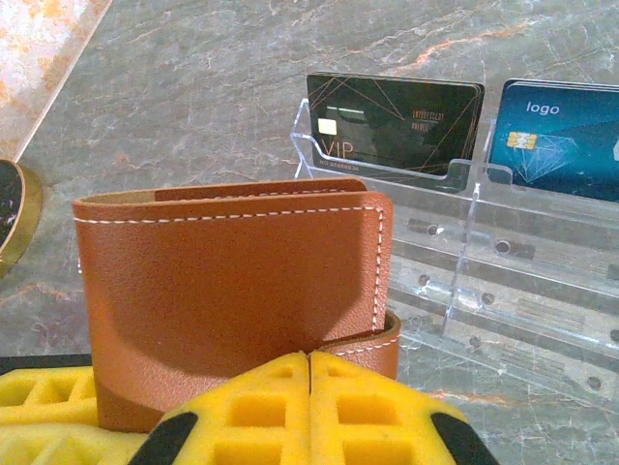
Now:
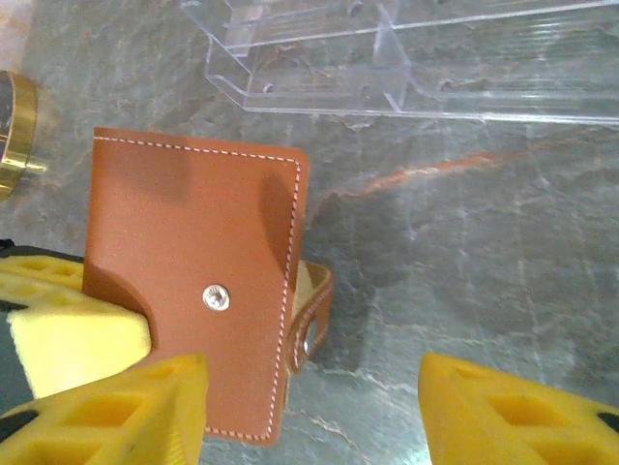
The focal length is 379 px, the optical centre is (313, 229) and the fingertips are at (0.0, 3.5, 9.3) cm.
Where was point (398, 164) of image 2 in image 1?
[439, 386]
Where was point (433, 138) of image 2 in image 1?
[465, 373]
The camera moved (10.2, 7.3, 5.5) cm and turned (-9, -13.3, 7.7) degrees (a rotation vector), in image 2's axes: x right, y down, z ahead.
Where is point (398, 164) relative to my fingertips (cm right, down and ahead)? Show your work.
Same point in image 1: (439, 386)
Lens distortion: small
Corrected for the turn = (439, 386) rotated by (9, 13.3, -7.7) degrees = (555, 309)
Disparity in x = 555 - 398 = 157 px
Pixels from centre = 555 - 313 = 242 px
Depth = (focal length · move right - pixels from centre · move ahead) / disparity = (379 · 10.2 - 242 · 5.5) / 157 = (3865.8 - 1331) / 157 = 2534.8 / 157 = 16.1 cm
Right of the camera = (x - centre x) · depth / focal length = (398 - 313) · 16.1 / 379 = 3.6 cm
Down from the camera = (y - centre y) · depth / focal length = (164 - 229) · 16.1 / 379 = -2.8 cm
From the fingertips = (right, down, depth) - fingertips = (3.6, -2.8, 16.1) - (0.0, 3.5, 9.3) = (3.6, -6.3, 6.8) cm
Is that point where the fingertips would close? no
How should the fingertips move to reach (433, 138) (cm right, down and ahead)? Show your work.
Same point in image 1: (465, 373)
Lens distortion: small
Corrected for the turn = (465, 373) rotated by (9, 13.3, -7.7) degrees = (586, 293)
Disparity in y = 293 - 138 = 155 px
Pixels from centre = 293 - 229 = 64 px
Depth = (focal length · move down - pixels from centre · move ahead) / disparity = (379 · 7.3 - 64 · 5.5) / 155 = (2766.7 - 352) / 155 = 2414.7 / 155 = 15.6 cm
Right of the camera = (x - centre x) · depth / focal length = (433 - 313) · 15.6 / 379 = 4.9 cm
Down from the camera = (y - centre y) · depth / focal length = (138 - 229) · 15.6 / 379 = -3.7 cm
From the fingertips = (right, down, depth) - fingertips = (4.9, -3.7, 15.6) - (0.0, 3.5, 9.3) = (4.9, -7.2, 6.3) cm
Is that point where the fingertips would close? no
